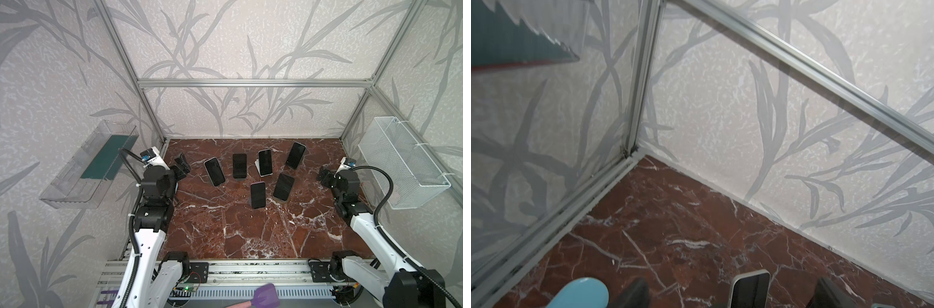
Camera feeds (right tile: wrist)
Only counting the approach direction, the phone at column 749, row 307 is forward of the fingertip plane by 13.9 cm.
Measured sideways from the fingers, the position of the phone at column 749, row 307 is 3.0 cm to the right.
